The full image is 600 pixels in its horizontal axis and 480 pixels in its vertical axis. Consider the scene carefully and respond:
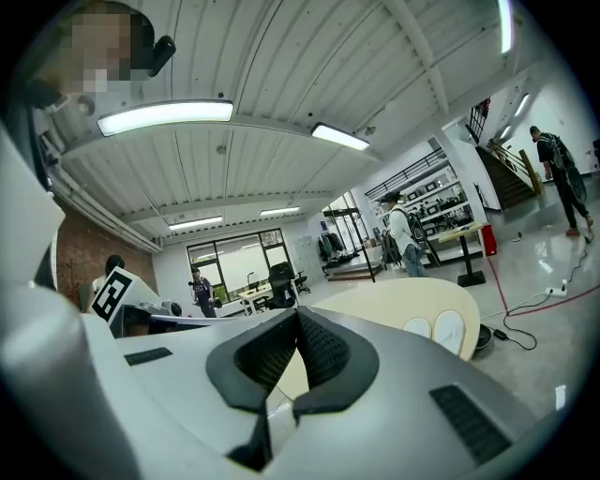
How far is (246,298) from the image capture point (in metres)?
2.405

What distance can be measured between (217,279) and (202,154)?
4.186 meters

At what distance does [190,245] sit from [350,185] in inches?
231.46

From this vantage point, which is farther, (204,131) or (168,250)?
(168,250)

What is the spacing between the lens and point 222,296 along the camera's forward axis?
446.8cm

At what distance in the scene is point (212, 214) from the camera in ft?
12.005

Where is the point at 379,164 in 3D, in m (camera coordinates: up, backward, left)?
(2.031, -3.393, -2.275)

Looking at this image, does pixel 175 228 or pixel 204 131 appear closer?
pixel 204 131

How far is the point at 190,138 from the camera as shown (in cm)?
139.9

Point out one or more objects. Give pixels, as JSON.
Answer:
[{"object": "slippers", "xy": [437, 329]}]

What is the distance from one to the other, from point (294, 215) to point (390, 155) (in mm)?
3956

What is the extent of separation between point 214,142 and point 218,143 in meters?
0.078

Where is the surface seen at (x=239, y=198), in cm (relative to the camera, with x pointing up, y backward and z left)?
(97.0, -332.2, 143.8)

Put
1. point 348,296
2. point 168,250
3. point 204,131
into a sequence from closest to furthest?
point 348,296 → point 204,131 → point 168,250

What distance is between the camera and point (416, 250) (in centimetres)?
168.7

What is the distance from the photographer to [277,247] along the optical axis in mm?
5689

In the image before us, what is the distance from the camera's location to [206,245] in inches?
183.16

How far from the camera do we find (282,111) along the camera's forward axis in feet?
5.079
